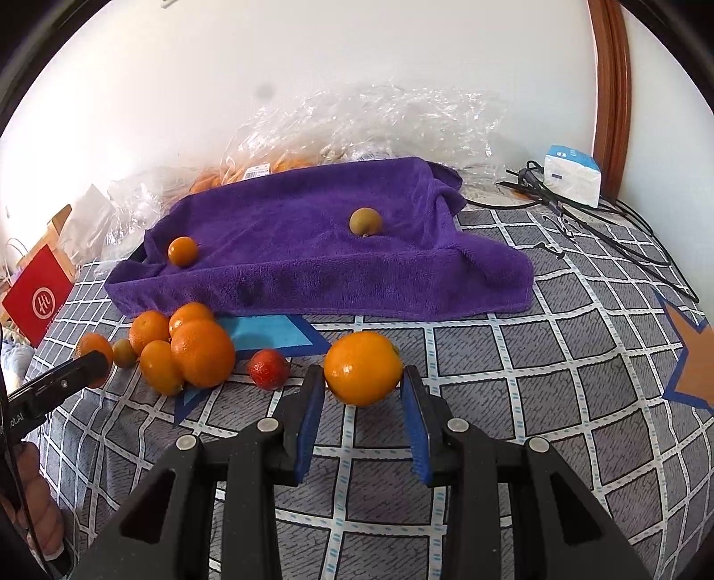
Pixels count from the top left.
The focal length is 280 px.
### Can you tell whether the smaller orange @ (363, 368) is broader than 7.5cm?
no

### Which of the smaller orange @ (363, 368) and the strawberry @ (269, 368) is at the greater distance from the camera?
the strawberry

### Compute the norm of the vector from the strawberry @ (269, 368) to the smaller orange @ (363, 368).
2.3in

